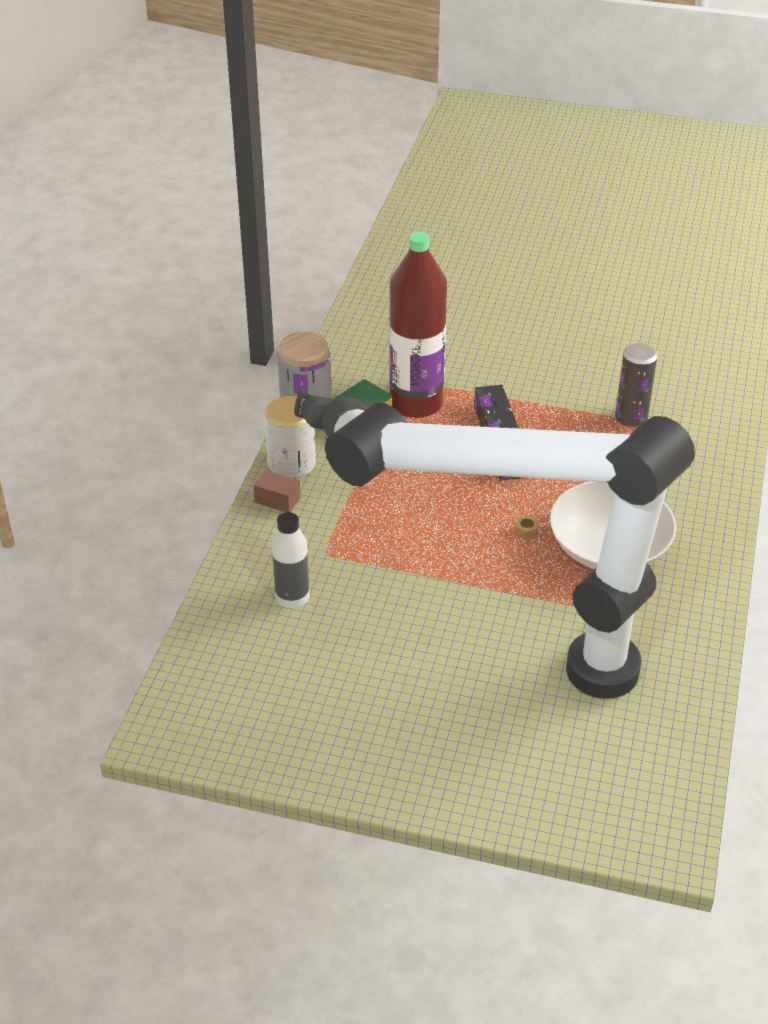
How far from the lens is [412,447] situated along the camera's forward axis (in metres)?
1.787

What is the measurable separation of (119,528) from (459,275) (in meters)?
1.079

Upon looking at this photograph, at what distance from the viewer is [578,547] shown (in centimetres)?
217.3

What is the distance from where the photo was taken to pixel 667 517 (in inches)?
85.39

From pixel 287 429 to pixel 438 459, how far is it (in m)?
0.491

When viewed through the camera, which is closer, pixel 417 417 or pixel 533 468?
pixel 533 468

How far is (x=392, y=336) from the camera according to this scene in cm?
232.2

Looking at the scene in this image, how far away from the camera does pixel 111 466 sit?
137.80 inches

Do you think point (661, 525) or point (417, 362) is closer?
point (661, 525)

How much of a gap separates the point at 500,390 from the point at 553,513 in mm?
304

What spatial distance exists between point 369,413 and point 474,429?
0.135 meters

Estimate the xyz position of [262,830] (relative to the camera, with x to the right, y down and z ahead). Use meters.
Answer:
(-0.224, 0.588, 2.747)

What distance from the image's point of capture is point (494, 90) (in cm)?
321.4

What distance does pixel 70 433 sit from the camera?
358.9 centimetres

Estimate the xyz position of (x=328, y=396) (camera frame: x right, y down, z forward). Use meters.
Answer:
(-0.089, -0.184, 2.376)

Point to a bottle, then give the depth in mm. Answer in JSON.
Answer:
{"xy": [417, 331], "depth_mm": 2286}

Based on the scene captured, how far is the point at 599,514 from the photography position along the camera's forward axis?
2.217m

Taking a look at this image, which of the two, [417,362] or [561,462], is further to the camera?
[417,362]
